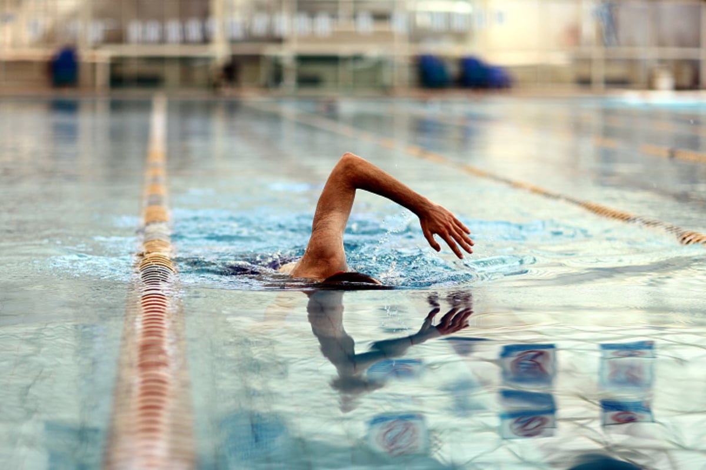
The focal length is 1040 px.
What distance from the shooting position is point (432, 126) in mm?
14969

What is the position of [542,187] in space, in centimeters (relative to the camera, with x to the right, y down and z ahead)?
(131, -33, 719)

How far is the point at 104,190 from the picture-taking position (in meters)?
6.92

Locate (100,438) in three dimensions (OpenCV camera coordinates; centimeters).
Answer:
(-47, 38, 194)

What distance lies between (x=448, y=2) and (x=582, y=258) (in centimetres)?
2606

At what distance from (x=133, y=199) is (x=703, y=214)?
3.36m

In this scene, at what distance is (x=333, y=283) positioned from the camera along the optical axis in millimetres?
3518

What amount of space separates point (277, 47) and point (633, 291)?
1038 inches

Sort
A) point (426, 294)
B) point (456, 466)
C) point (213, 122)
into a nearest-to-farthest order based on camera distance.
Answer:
point (456, 466) → point (426, 294) → point (213, 122)

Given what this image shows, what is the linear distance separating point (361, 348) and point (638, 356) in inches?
26.8

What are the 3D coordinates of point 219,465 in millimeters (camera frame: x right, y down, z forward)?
(-234, 405, 1830)

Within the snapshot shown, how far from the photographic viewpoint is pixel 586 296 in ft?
11.1

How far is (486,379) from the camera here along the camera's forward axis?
2.34 m

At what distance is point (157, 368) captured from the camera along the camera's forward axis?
2.42 metres

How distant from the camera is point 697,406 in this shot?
2162 mm

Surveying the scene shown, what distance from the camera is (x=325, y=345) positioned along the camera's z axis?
265 cm

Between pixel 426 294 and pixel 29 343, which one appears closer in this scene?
pixel 29 343

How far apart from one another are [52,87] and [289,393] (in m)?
27.3

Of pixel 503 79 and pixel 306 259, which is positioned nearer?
pixel 306 259

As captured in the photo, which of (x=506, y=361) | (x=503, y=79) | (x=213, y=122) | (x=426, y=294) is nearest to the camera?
(x=506, y=361)

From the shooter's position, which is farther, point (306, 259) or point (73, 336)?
point (306, 259)

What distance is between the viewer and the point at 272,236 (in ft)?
16.5

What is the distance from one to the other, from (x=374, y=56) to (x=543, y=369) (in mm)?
27600
